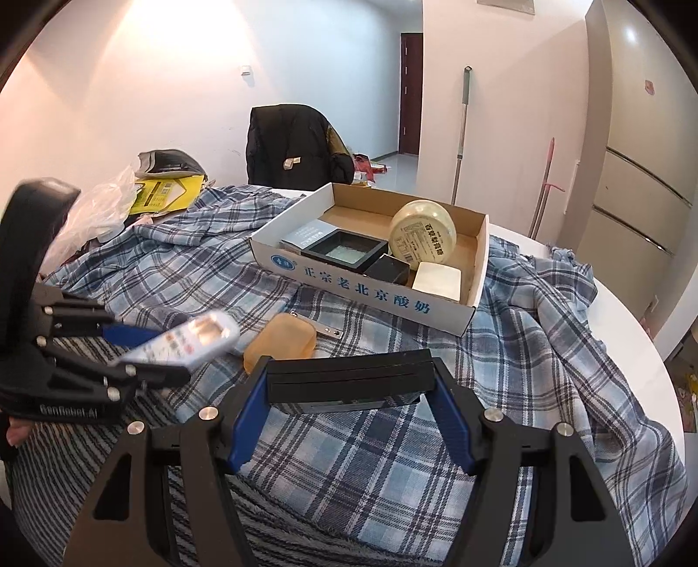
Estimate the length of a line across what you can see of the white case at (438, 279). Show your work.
Physical size ≈ 4.5 cm
Endpoints: (416, 273), (461, 286)
Size in pixels = √((461 - 416)² + (286 - 273)²) = 47 px
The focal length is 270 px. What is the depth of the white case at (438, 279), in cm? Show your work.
Depth = focal length · physical size / size in pixels = 270 · 4.5 / 47 = 25.9 cm
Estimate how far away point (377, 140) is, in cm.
334.0
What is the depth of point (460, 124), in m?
1.175
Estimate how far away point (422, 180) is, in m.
1.513
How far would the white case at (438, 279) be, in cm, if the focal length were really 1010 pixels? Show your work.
Depth = focal length · physical size / size in pixels = 1010 · 4.5 / 47 = 96.7 cm
